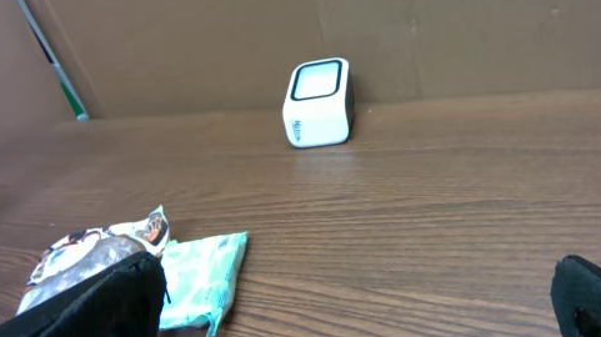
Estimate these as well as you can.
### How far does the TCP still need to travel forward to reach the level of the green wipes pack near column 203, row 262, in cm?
18.6 cm

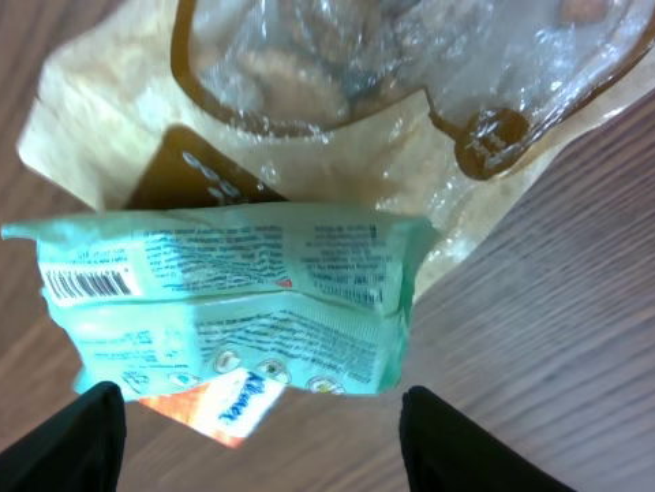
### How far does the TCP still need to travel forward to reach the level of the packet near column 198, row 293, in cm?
3.4 cm

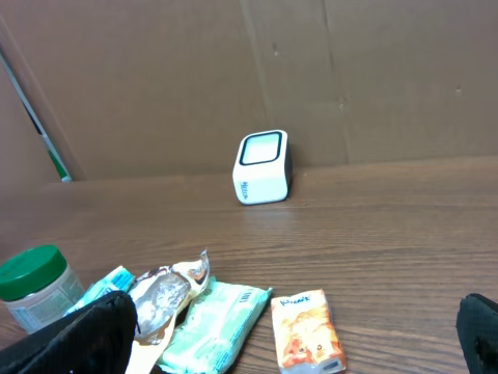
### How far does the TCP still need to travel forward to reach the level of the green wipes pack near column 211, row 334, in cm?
14.7 cm

